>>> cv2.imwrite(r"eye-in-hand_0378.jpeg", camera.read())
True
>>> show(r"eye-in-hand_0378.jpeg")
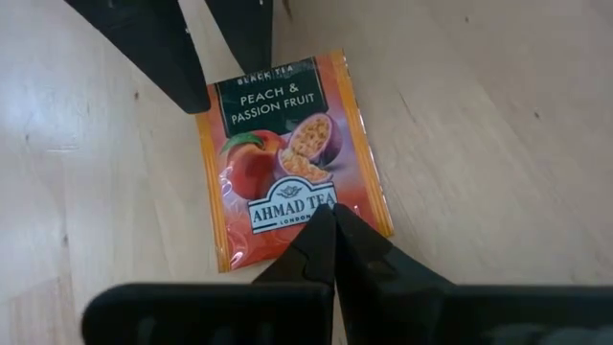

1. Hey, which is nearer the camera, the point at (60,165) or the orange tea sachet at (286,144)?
The orange tea sachet at (286,144).
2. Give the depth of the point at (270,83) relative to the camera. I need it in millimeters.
124 millimetres.
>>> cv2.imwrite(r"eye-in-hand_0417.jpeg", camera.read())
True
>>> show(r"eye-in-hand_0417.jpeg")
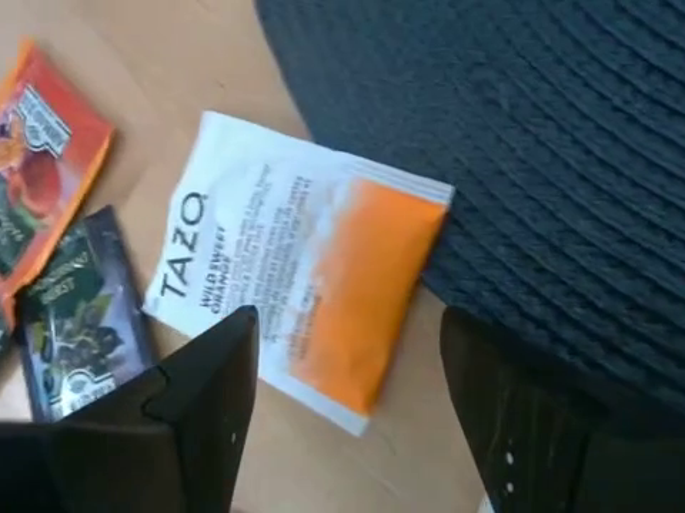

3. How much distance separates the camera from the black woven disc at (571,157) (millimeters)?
101 millimetres.
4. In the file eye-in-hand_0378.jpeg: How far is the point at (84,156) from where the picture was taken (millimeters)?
151 millimetres.
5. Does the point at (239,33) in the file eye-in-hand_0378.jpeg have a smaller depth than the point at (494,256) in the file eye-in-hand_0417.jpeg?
No.
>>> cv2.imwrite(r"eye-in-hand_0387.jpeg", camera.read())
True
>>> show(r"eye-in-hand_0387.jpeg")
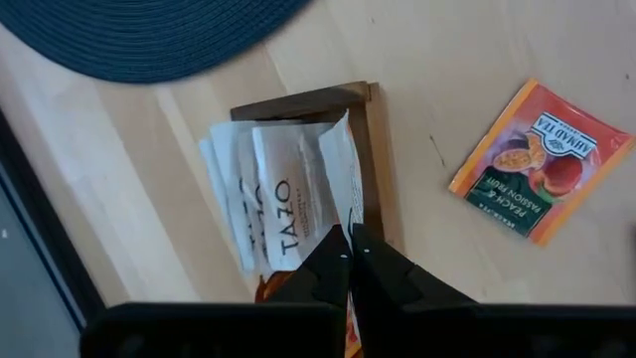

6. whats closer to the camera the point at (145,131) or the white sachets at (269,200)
The white sachets at (269,200).
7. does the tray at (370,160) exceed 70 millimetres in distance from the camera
Yes.
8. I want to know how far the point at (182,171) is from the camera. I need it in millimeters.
244 millimetres.
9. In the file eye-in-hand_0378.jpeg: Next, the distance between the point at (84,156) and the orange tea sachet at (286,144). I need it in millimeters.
106 millimetres.
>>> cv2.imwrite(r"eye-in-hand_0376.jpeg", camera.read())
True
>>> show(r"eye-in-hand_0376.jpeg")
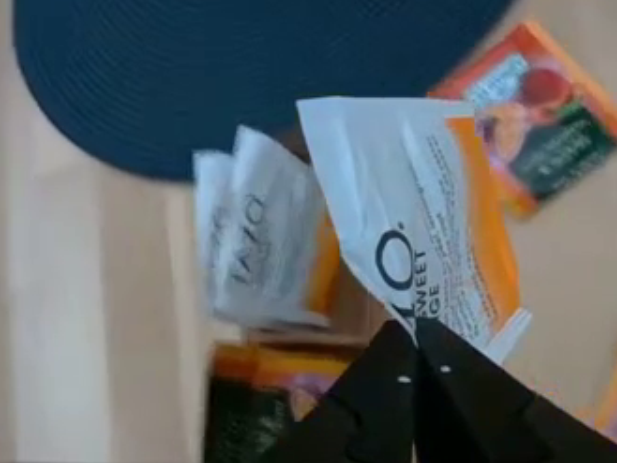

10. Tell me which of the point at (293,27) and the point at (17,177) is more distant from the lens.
The point at (17,177).
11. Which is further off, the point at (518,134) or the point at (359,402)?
The point at (518,134).
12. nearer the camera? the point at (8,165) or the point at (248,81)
The point at (248,81).
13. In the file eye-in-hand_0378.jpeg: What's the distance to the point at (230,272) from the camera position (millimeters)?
116 millimetres.
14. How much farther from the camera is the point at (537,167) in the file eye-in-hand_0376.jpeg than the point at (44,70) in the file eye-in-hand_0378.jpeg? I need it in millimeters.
85 millimetres.
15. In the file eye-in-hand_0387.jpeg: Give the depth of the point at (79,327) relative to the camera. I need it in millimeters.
275 millimetres.
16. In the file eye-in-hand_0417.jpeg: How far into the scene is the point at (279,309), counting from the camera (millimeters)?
128 millimetres.
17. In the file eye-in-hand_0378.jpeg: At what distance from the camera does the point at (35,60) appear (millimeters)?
180 millimetres.
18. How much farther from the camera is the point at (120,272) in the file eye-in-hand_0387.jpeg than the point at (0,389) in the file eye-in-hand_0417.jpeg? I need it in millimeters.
102 millimetres.
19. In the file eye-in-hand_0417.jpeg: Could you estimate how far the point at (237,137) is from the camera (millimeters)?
133 millimetres.
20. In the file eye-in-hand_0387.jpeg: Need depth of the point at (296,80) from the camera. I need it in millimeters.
211 millimetres.
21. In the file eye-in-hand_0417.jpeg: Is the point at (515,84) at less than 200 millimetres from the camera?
Yes.
